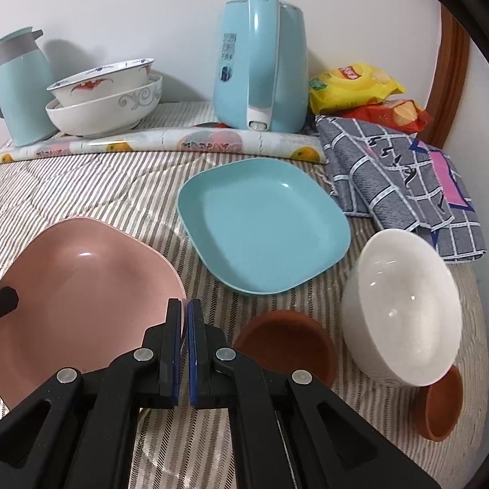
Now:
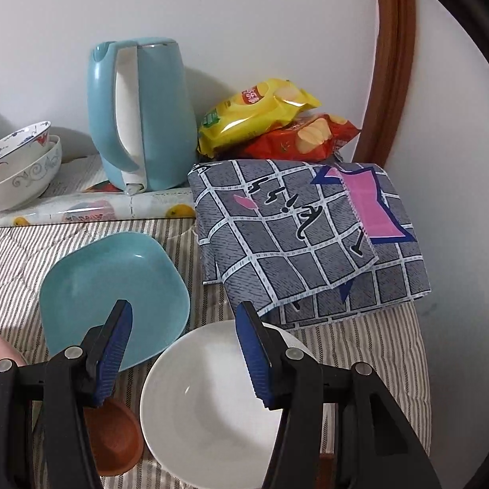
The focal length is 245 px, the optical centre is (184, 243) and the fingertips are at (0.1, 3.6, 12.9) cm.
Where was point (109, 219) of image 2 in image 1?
[232, 151]
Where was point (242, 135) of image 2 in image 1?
[345, 103]
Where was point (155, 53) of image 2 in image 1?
[290, 13]
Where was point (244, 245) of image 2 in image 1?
[386, 177]
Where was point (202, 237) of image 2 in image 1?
[338, 174]
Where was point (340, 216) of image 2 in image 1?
[428, 179]
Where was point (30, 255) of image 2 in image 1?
[135, 178]
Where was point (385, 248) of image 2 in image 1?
[456, 212]
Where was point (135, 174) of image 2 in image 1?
[263, 113]
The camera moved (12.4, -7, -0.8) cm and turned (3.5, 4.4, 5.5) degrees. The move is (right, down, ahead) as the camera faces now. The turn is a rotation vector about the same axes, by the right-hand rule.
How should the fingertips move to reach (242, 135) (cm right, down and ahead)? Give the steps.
In image 1: (345, 103)
Lens distortion: too large to triangulate
Depth by eye ≈ 30.4 cm
Right of the camera ≈ 7.9 cm
Down from the camera ≈ -14.7 cm
Offset = (right, down, depth) - fingertips = (7.9, -14.7, 30.4) - (0.1, 3.6, 12.9) = (7.8, -18.3, 17.5) cm
Between the fingers? no
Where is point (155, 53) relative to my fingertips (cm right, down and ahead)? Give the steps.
In image 1: (290, 13)
Lens distortion: too large to triangulate
Depth by eye ≈ 21.0 cm
Right of the camera ≈ -3.2 cm
Down from the camera ≈ -21.1 cm
Offset = (right, down, depth) - fingertips = (-3.2, -21.1, 21.0) - (0.1, 3.6, 12.9) = (-3.3, -24.7, 8.1) cm
Between the fingers? no
